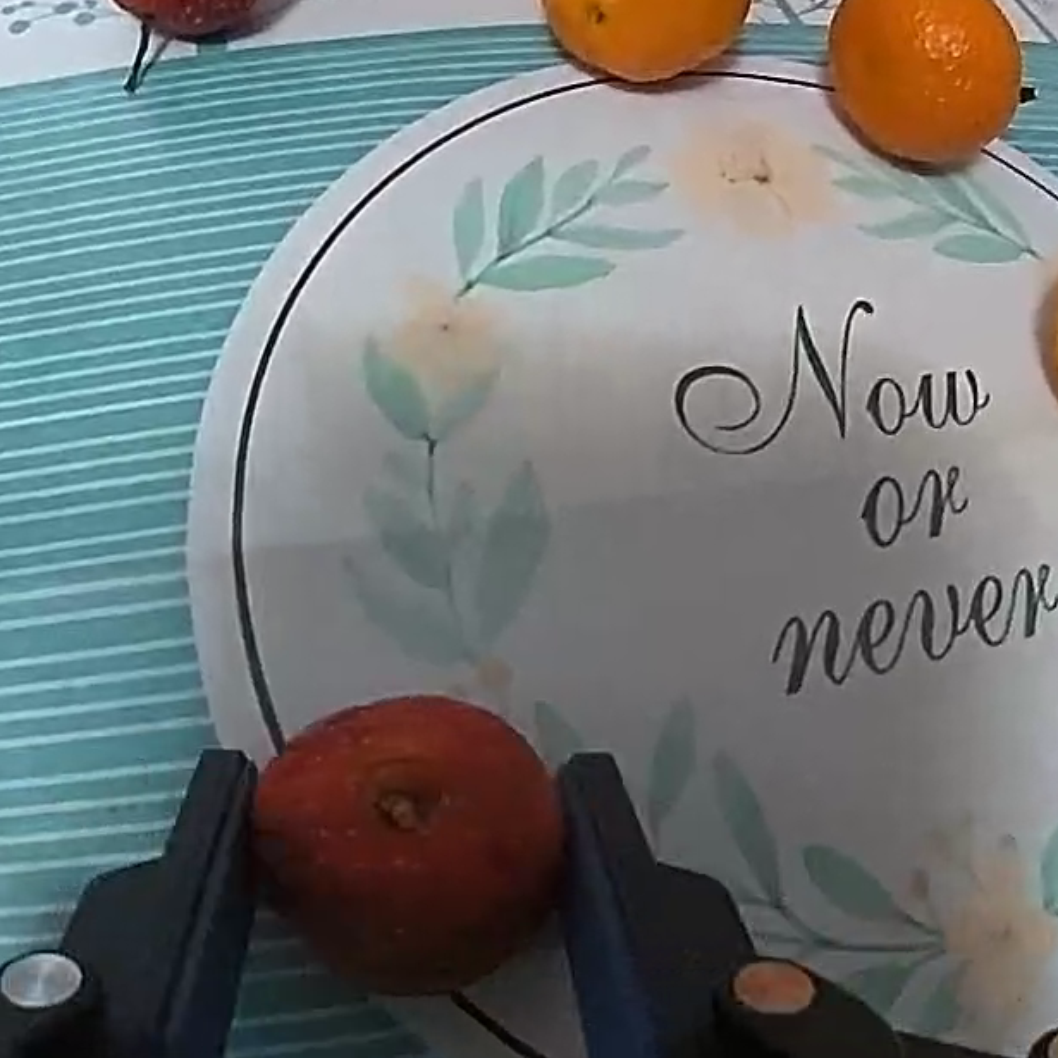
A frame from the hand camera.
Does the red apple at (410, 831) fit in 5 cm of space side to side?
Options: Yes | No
Yes
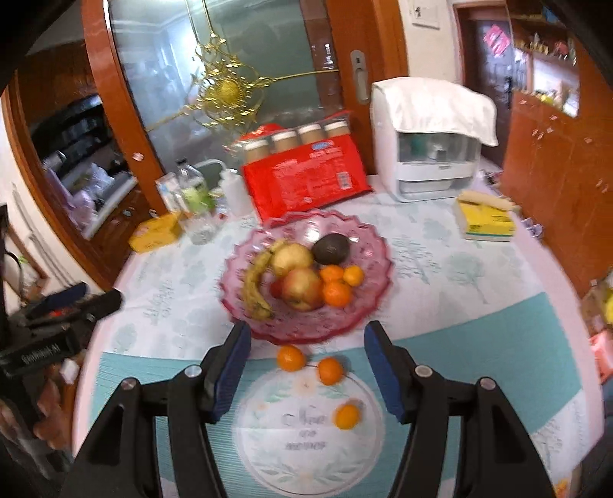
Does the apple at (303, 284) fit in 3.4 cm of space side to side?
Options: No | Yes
No
